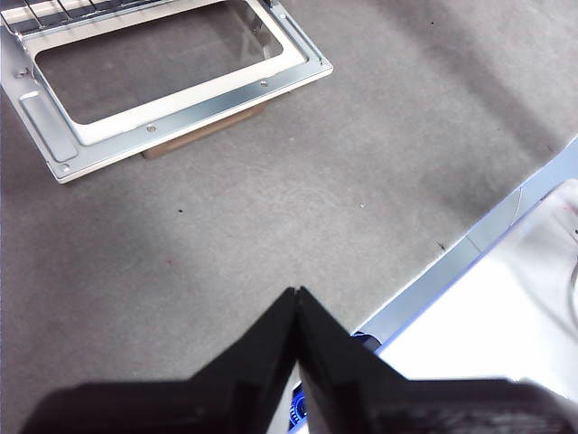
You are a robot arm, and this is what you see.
<question>Distance of pixel (100, 236) from the lens? Answer in centimeters. Roughly is fine.</question>
<answer>35</answer>
<question>Distance of pixel (433, 231) from the lens? Answer in centimeters. Roughly is fine.</question>
<answer>45</answer>
<question>Distance of pixel (235, 283) from the lens? Answer in centimeters. Roughly is fine.</question>
<answer>37</answer>
<question>Distance of pixel (511, 343) from the lens? Answer in centimeters. Roughly is fine.</question>
<answer>42</answer>
<question>Distance of pixel (414, 48) from the lens? Answer in centimeters. Roughly is fine.</question>
<answer>55</answer>
<question>Distance of pixel (306, 19) from the lens? Answer in centimeters. Roughly is fine.</question>
<answer>52</answer>
<question>is the camera less than 20 cm away from pixel (50, 249)
True or false?</question>
<answer>False.</answer>
<question>How distant is pixel (306, 19) from pixel (235, 283)? Answer in centimeters. Roughly is fine.</question>
<answer>35</answer>
